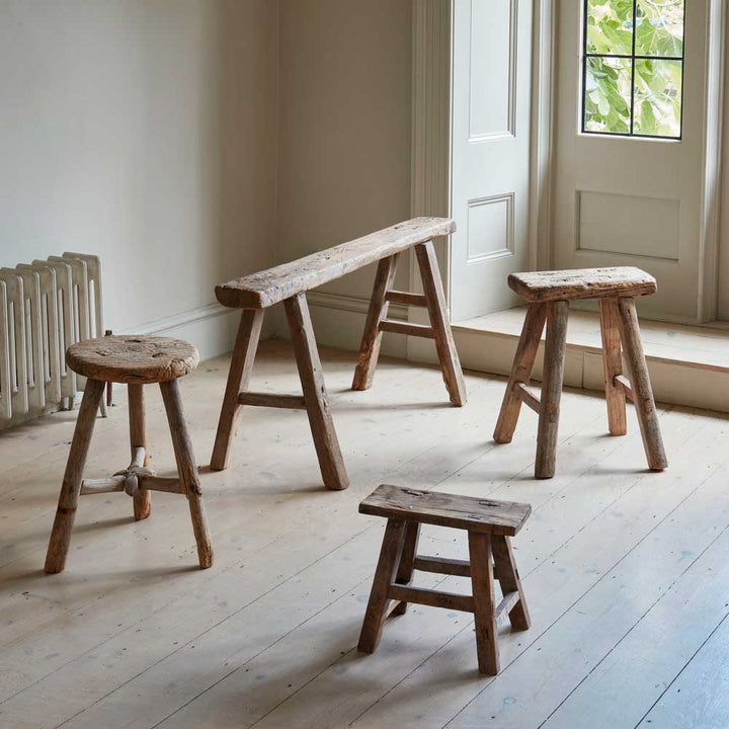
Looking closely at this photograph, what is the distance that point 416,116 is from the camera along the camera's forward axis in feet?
16.4

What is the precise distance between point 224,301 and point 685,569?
1.53 meters

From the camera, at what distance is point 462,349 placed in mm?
5121

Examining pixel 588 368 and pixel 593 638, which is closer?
pixel 593 638

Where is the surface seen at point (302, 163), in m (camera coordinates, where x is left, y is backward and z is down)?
(0.29, -5.45, -0.94)

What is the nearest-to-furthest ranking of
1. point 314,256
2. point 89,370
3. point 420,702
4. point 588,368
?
point 420,702, point 89,370, point 314,256, point 588,368

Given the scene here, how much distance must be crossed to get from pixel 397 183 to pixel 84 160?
1391 millimetres

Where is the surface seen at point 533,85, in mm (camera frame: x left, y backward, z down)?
(-753, -5230, -1246)

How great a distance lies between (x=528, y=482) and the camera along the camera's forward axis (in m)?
3.82

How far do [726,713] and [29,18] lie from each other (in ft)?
10.7

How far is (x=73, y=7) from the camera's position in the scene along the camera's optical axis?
4.35 meters

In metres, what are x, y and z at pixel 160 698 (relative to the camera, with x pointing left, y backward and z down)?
(0.45, -2.56, 0.73)

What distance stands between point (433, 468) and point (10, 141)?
1915 millimetres

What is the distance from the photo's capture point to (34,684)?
2.61m

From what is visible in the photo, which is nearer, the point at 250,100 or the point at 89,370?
the point at 89,370

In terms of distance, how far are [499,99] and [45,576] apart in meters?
3.00

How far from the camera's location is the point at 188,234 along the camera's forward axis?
510 centimetres

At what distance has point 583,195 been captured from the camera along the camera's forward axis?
17.7ft

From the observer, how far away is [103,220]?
4.66m

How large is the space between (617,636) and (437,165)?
104 inches

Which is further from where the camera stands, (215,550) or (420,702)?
(215,550)

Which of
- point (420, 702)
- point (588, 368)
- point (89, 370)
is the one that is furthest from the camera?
point (588, 368)

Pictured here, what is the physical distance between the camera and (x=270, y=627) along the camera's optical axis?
9.43 feet
